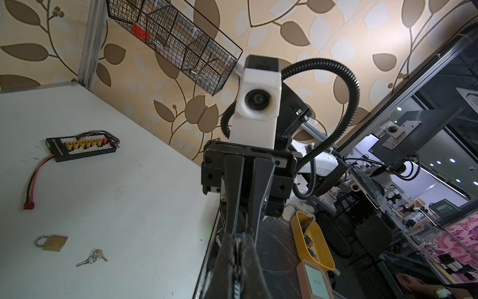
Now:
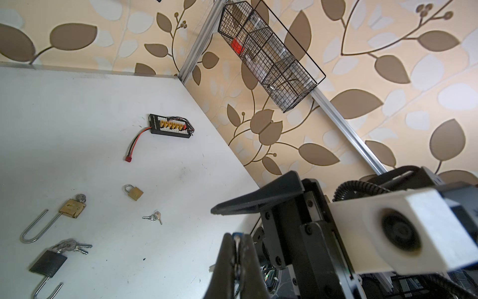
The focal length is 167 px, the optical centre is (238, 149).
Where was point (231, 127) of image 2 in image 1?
[165, 124]
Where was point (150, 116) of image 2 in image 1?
[48, 141]
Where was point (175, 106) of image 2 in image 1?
[85, 118]
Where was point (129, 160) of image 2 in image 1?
[31, 206]
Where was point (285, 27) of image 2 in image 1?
[190, 4]
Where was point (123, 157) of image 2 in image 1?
[19, 205]
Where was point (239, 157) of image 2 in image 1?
[184, 153]
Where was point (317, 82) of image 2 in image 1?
[237, 58]
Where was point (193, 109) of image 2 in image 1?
[111, 117]
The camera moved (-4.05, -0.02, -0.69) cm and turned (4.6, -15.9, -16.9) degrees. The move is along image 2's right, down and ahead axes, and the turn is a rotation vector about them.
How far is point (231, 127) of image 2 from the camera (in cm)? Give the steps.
Match in image 1: (165, 124)
Lens distortion: small
Without the rotation = (165, 124) rotated by (-4.6, 15.9, 16.9) degrees = (223, 127)
Parallax in x = 223 - 231 = -8 px, too small to triangulate
Depth: about 83.5 cm
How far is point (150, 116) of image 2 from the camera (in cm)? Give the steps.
Match in image 1: (48, 141)
Lens distortion: small
Without the rotation = (48, 141) rotated by (-4.6, 15.9, 16.9) degrees = (137, 118)
Parallax in x = 137 - 150 = -13 px
Pixels from centre = 137 - 238 = -101 px
Depth = (focal length * move right - pixels from centre * move ahead) / parallax = (167 * (-4.05) - (-101) * (-0.69)) / (-13) = (-676.35 - 69.69) / (-13) = -746.04 / (-13) = 57.4 cm
